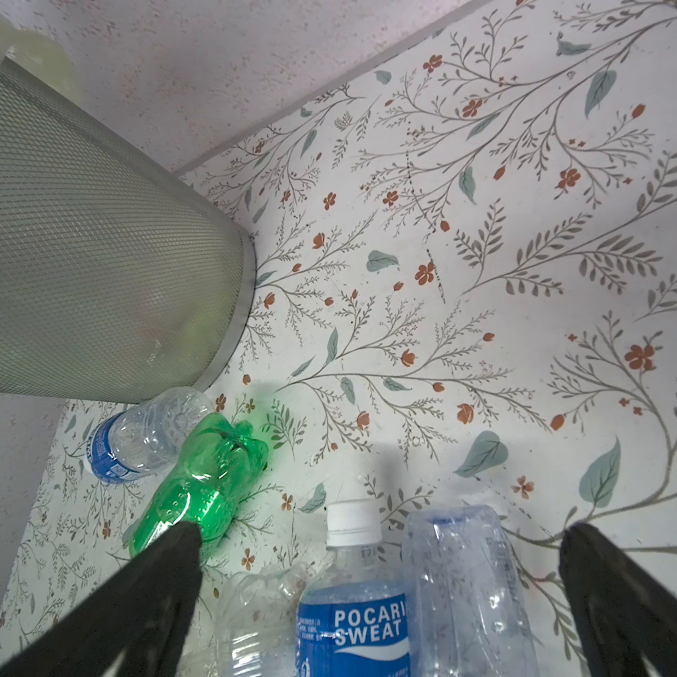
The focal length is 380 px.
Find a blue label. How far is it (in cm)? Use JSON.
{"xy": [351, 638], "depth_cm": 17.5}
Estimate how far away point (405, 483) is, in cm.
24.7
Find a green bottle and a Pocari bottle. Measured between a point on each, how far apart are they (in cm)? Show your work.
Green bottle: pixel (216, 471), depth ~ 27.9 cm
Pocari bottle: pixel (137, 440), depth ~ 33.3 cm
Gap across the image ~ 9.4 cm
Depth gap = 33.3 - 27.9 = 5.4 cm
Distance = sqrt(gap across the image**2 + depth gap**2) = sqrt(9.4**2 + 5.4**2) = 10.8 cm
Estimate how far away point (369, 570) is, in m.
0.202
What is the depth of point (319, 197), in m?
0.381
